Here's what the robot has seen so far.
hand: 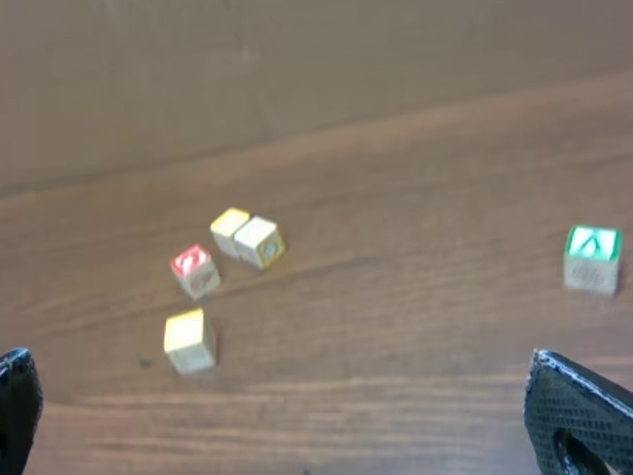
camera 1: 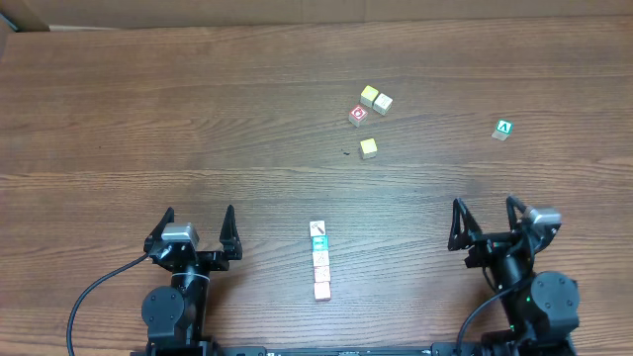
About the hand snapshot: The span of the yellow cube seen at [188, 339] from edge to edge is 3 centimeters.
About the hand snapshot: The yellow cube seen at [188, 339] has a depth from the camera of 37 centimeters.
